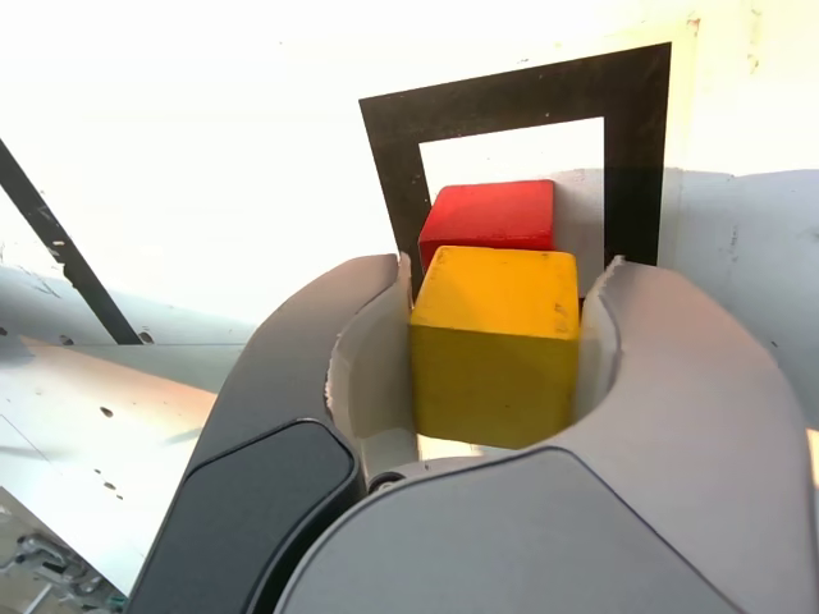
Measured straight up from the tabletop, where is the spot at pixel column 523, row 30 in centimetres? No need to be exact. around 0 cm
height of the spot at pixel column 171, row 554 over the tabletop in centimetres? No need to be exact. around 15 cm
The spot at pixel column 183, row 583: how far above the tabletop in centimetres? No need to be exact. around 15 cm
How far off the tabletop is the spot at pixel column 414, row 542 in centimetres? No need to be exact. around 14 cm
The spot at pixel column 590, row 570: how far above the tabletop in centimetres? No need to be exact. around 14 cm
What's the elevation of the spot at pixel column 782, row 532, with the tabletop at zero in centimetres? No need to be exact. around 13 cm
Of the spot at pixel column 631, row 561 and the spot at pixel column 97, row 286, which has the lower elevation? the spot at pixel column 97, row 286
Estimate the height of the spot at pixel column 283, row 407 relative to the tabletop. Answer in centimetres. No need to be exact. around 12 cm
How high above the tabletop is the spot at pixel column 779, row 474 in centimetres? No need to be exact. around 13 cm
